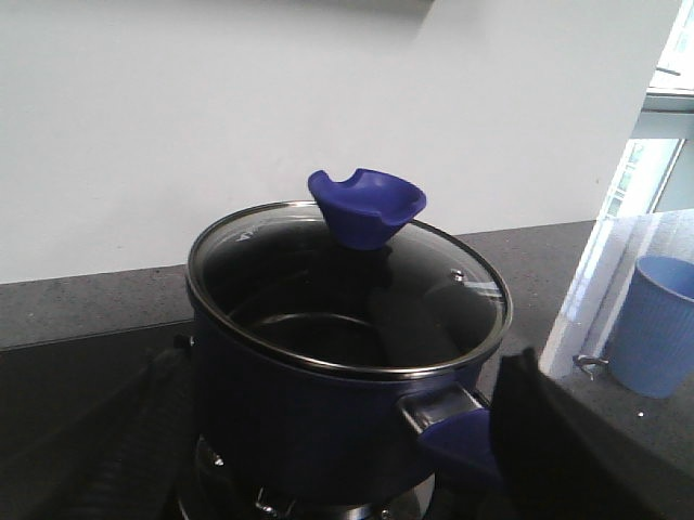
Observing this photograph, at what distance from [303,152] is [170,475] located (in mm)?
467

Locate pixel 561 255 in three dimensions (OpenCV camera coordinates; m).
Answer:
(0.275, 0.021, 0.692)

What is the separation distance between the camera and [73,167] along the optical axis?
44.7 cm

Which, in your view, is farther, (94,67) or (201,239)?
(94,67)

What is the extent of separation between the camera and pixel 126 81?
1.424ft

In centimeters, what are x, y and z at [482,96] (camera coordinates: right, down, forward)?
(15.2, -16.0, 60.6)

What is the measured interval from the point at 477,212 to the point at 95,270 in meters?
0.45

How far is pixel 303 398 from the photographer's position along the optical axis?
0.732 ft

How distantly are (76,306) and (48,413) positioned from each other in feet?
0.39

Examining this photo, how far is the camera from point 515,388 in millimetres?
94

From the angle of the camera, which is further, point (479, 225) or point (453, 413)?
point (479, 225)

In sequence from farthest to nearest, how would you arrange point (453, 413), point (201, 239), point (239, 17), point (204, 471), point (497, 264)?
point (497, 264), point (239, 17), point (204, 471), point (201, 239), point (453, 413)

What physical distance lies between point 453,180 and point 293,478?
0.47 m

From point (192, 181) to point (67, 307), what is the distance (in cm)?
15.1

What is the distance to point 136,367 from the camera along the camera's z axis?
1.340ft

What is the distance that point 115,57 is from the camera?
42.2 cm

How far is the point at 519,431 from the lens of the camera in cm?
9.0

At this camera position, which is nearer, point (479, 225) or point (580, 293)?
point (580, 293)

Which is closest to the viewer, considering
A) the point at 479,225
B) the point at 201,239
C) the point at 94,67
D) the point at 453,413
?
the point at 453,413

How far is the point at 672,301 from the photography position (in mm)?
425

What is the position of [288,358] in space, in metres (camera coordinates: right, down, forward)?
(-0.024, 0.048, 0.215)

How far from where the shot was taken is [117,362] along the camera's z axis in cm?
41.0

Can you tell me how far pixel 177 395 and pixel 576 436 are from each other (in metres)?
0.06
